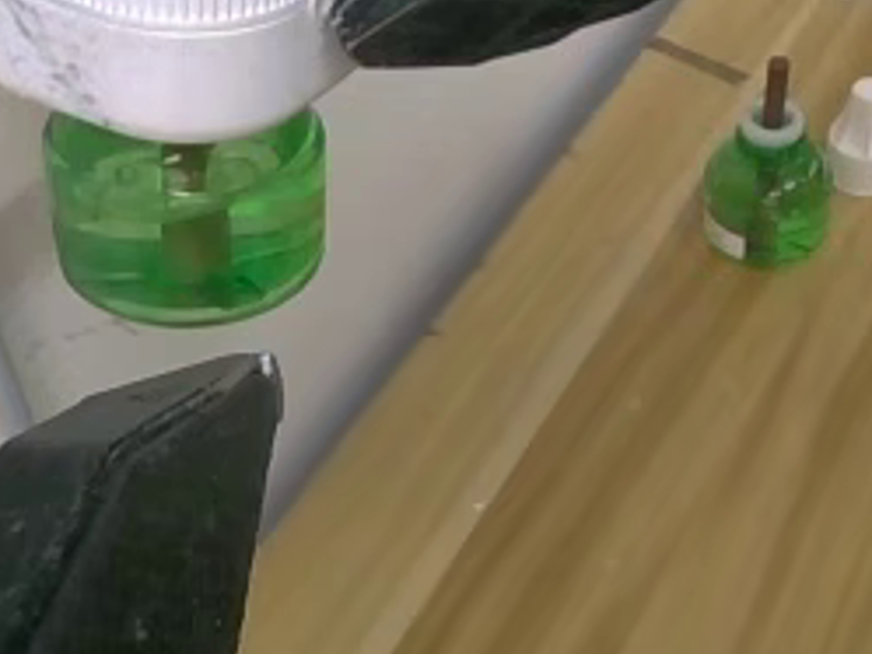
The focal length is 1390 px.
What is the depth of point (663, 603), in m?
0.395
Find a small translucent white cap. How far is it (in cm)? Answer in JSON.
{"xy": [863, 138], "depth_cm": 48.3}
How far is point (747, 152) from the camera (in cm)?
44.9
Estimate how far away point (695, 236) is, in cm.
48.6
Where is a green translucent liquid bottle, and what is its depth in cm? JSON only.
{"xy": [176, 236], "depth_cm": 21.3}
